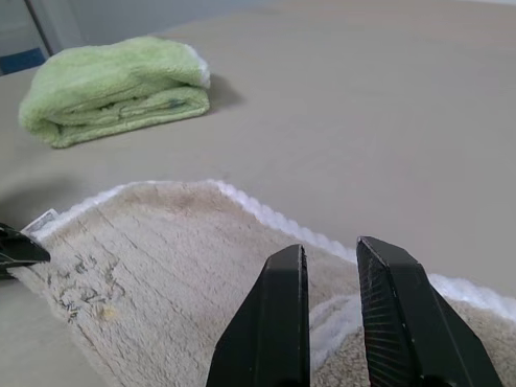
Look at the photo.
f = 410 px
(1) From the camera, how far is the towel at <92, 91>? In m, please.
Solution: 0.320 meters, roughly.
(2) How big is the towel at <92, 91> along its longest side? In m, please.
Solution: About 0.150 meters.
